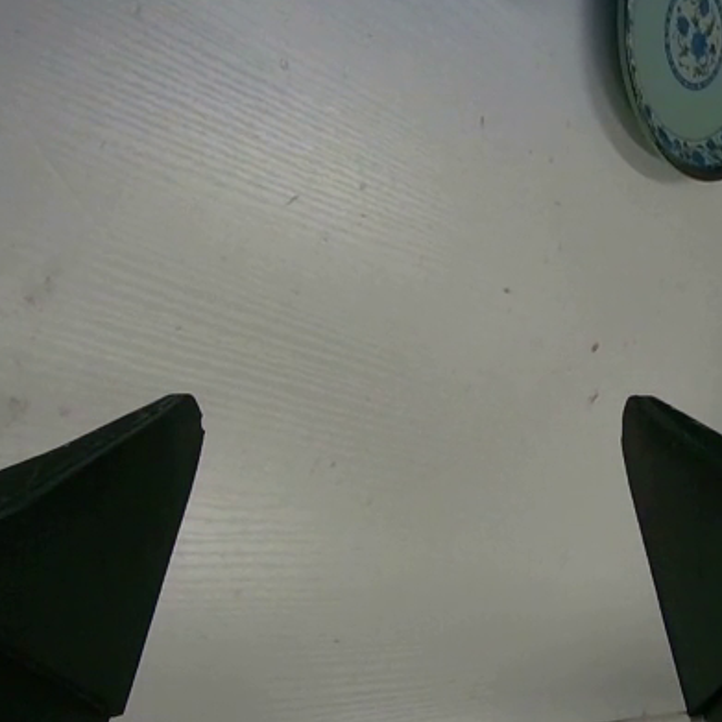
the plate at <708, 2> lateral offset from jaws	Right: 5.5 in
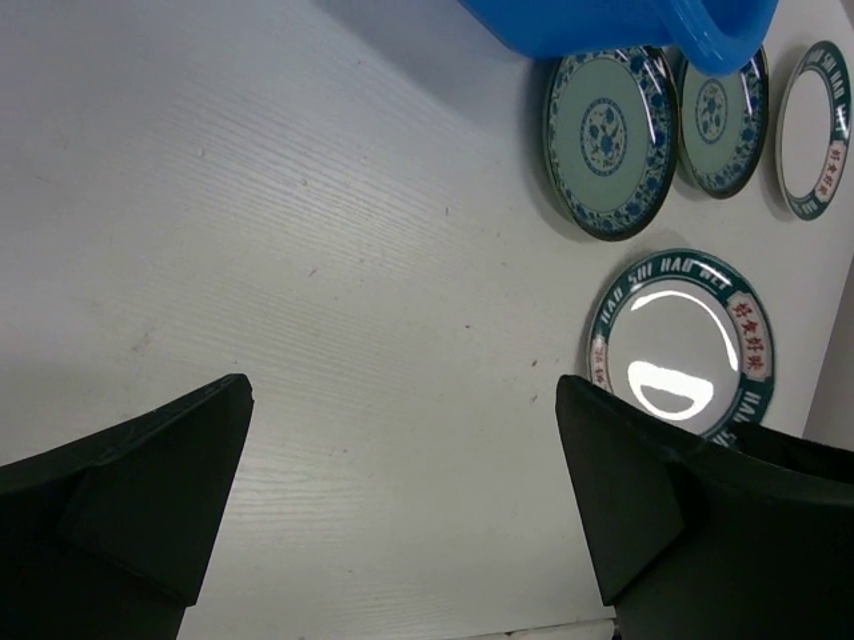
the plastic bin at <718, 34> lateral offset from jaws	Right: 5.1 in
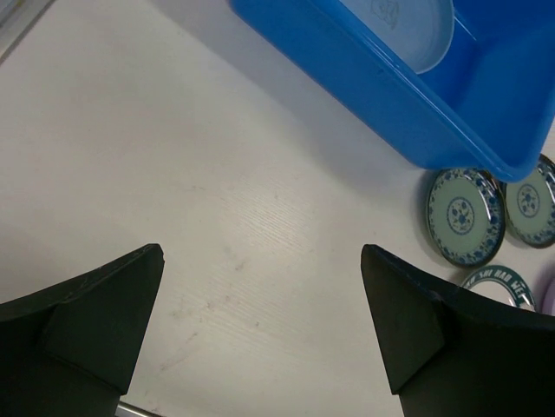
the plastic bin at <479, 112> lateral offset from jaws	Right: 10.5 in
